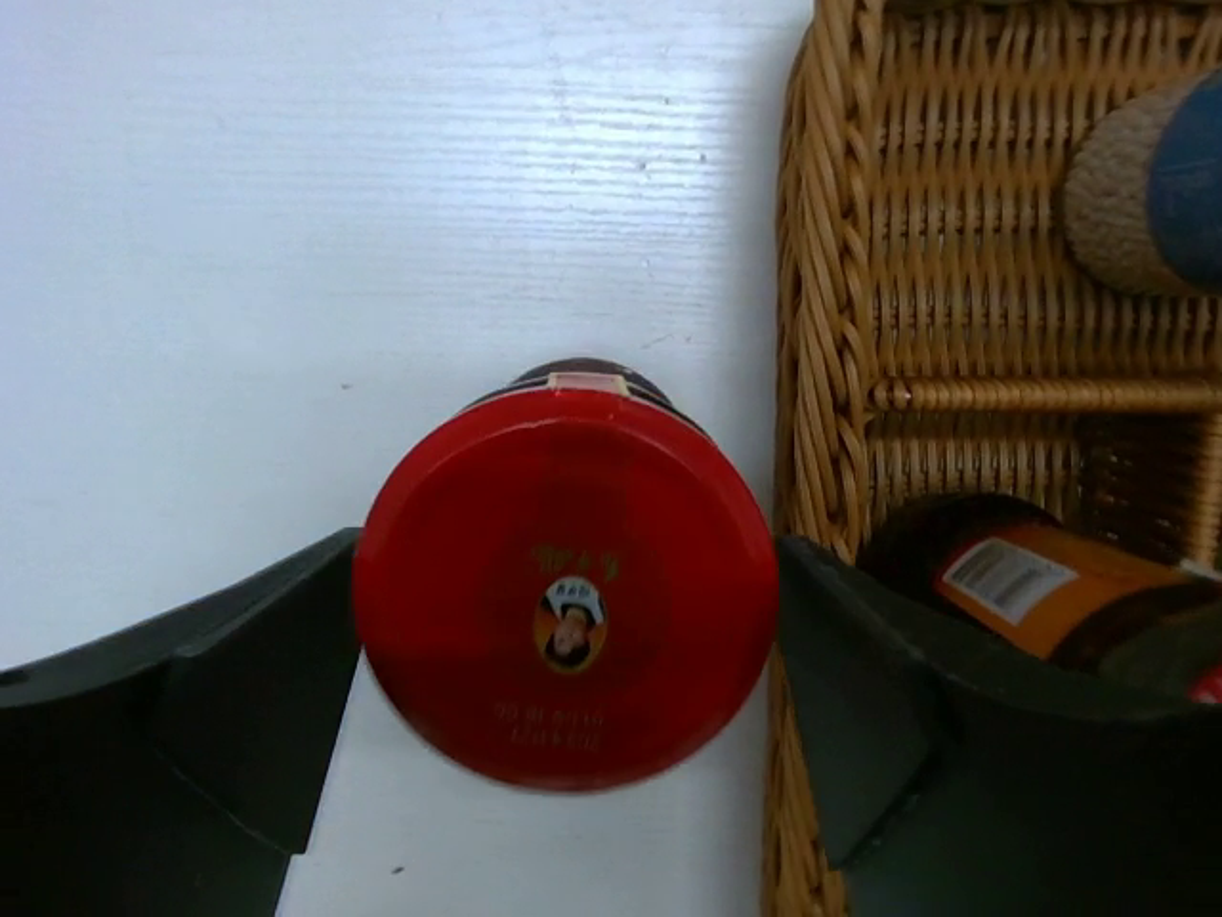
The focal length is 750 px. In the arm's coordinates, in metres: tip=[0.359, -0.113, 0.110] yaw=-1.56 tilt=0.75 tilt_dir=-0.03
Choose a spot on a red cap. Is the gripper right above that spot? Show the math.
Red cap: at (566, 568)
Going straight down, the gripper lands at: (569, 550)
Error right in the image ≈ 0.000 m
Error up in the image ≈ 0.007 m (as if seen from straight overhead; perspective puts the point's pixel below the landing spot)
Image right, in the arm's axes = (cos(yaw), sin(yaw)) = (cos(-1.56), sin(-1.56)) = (0.011, -1.000)
Image up, in the arm's axes = (-sin(yaw), cos(yaw)) = (1.000, 0.011)
Move = error right · image right + error up · image up = 0.000 · (0.011, -1.000) + 0.007 · (1.000, 0.011) = (0.007, 0.000) m
New position = tip + move = (0.359, -0.113) + (0.007, 0.000) = (0.366, -0.113) m
Length of the move = √(0.007² + 0.000²) = 0.007 m
Lined up (within 0.02 m)? 0.007 < 0.02, so yes
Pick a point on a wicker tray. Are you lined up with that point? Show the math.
Wicker tray: at (957, 358)
Going straight down, the gripper lands at: (569, 550)
Error right in the image ≈ 0.121 m
Error up in the image ≈ 0.039 m
Image right, in the arm's axes = (cos(yaw), sin(yaw)) = (cos(-1.56), sin(-1.56)) = (0.011, -1.000)
Image up, in the arm's axes = (-sin(yaw), cos(yaw)) = (1.000, 0.011)
Move = error right · image right + error up · image up = 0.121 · (0.011, -1.000) + 0.039 · (1.000, 0.011) = (0.040, -0.121) m
New position = tip + move = (0.359, -0.113) + (0.040, -0.121) = (0.399, -0.234) m
Length of the move = √(0.040² + (-0.121)²) = 0.127 m
Lined up (within 0.02 m)? 0.127 ≥ 0.02, so no
